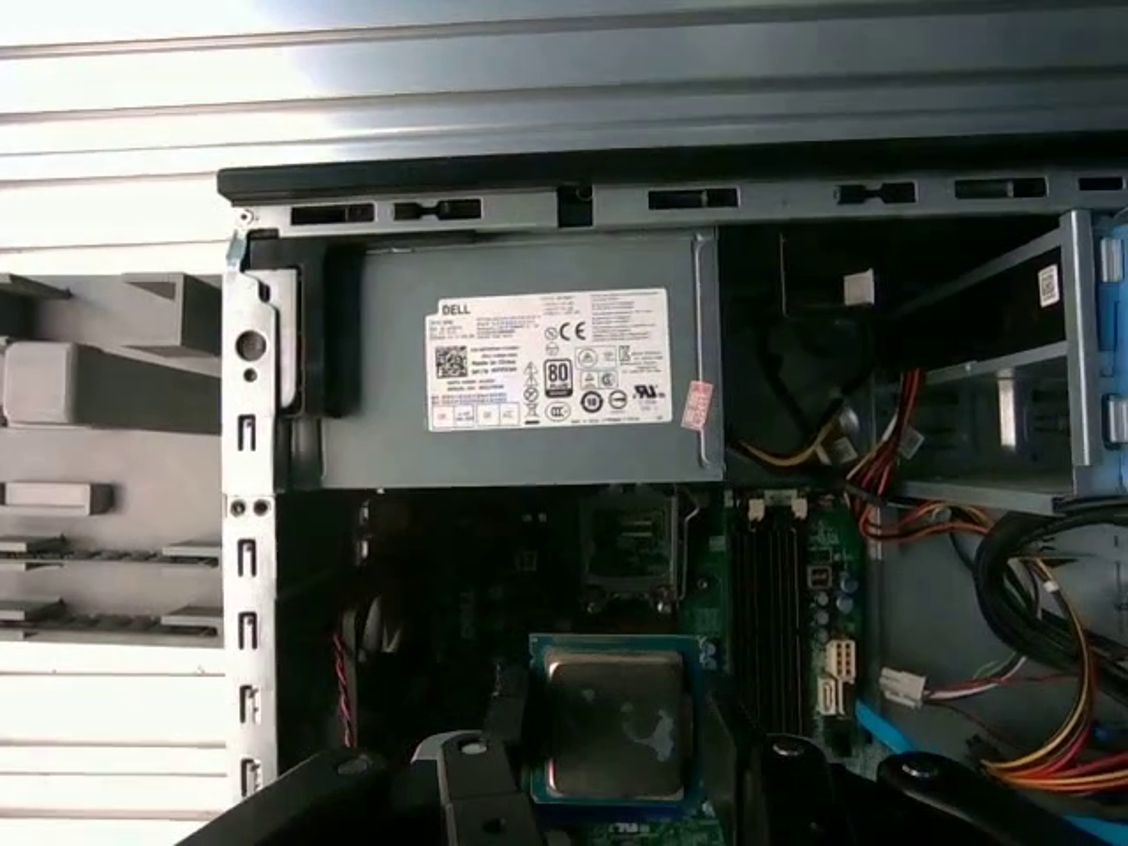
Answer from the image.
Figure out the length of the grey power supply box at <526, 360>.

11.4 cm

